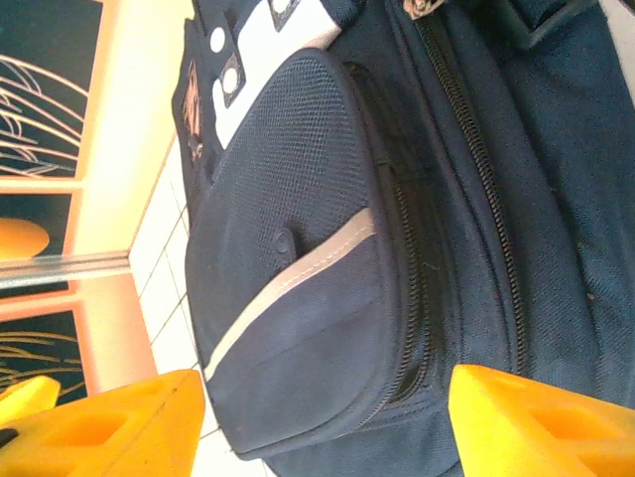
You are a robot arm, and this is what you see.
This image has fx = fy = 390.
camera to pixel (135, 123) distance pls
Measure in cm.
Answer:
about 57.5 centimeters
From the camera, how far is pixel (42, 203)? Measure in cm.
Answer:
about 65.0 centimeters
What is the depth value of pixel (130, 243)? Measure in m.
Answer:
about 0.829 meters
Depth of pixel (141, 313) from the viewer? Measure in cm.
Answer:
about 81.8 centimeters
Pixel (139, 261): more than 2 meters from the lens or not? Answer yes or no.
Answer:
no
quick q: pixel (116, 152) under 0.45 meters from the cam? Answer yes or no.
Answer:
no
